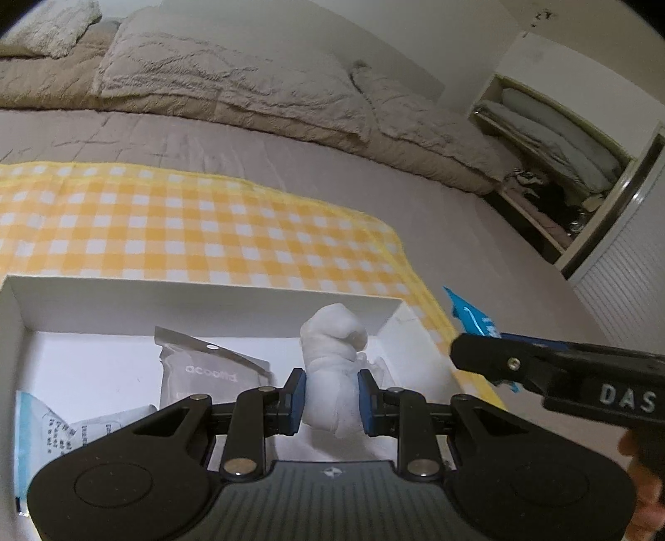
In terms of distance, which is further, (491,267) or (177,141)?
(491,267)

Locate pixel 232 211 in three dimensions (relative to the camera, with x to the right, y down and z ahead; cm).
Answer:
(-11.5, -10.5, 33.8)

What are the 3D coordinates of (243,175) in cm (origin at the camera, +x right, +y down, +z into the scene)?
(-12.9, -18.6, 41.6)

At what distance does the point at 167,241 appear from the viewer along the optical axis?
259mm

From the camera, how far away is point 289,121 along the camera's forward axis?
63.3 cm

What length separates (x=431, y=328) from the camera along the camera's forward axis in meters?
0.36

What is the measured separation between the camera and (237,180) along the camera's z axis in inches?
15.33

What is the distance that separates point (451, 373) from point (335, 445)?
0.11m

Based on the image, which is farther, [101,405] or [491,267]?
[491,267]

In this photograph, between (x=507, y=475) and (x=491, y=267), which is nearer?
(x=507, y=475)

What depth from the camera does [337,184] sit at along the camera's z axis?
21.69 inches

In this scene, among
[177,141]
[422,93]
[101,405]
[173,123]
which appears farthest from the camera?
[422,93]

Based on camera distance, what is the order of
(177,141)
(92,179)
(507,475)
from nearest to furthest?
(507,475) → (92,179) → (177,141)

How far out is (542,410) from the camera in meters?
0.35

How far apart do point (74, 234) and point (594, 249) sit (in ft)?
4.69

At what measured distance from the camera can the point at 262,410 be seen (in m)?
0.09

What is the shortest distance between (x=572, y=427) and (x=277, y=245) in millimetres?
520

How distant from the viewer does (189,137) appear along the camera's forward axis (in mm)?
445

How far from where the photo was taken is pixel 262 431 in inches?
2.98

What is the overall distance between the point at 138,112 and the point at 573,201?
62.07 inches

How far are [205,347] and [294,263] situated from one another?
16.8 cm

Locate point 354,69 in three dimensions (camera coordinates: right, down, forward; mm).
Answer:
(85, -849, 897)

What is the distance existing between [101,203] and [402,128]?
2.742 feet
